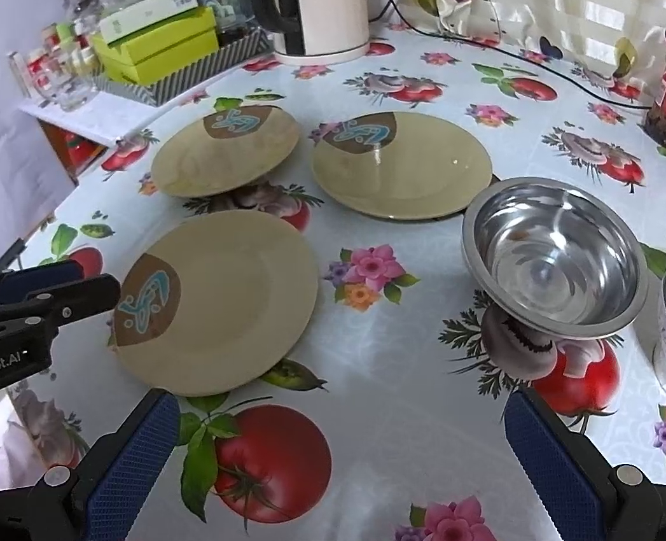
measured distance the spot at x=334, y=303 to the steel bowl near x=557, y=259: 16.1 cm
camera range to the steel bowl near x=557, y=259: 24.6 cm
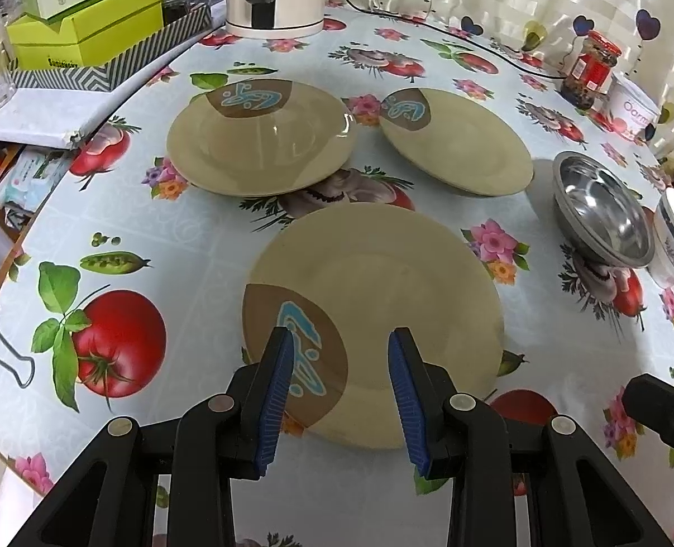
measured distance the table near x=184, y=234 to the spot at x=103, y=500: 18.5 cm
camera range to the table near x=184, y=234: 20.8 cm
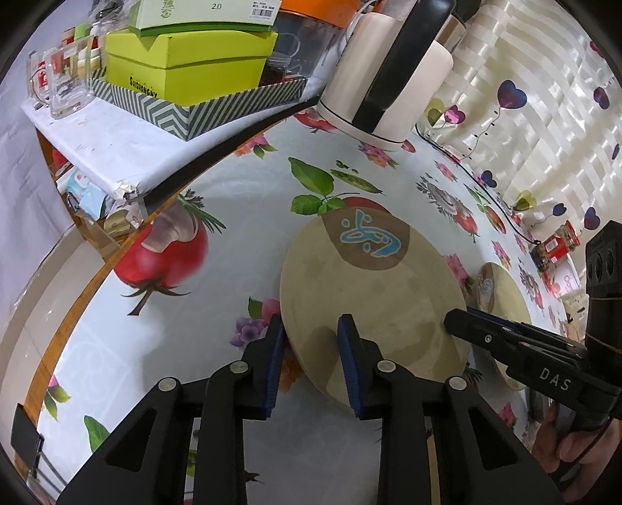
measured distance the striped tray near x=175, y=119 to the white electric kettle near x=385, y=78: 19.8 cm
camera range to the striped tray near x=175, y=119: 16.6 cm
